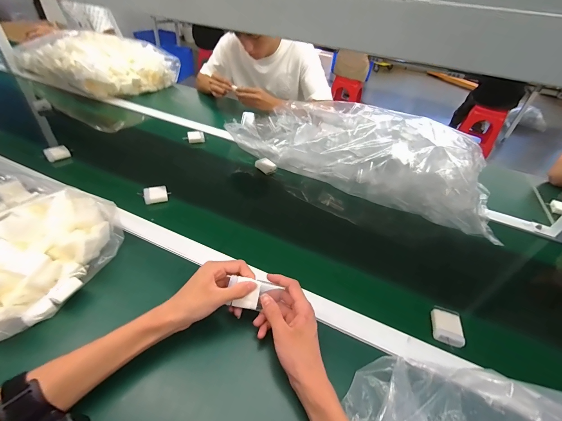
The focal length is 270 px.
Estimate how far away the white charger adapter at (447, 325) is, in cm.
43.5
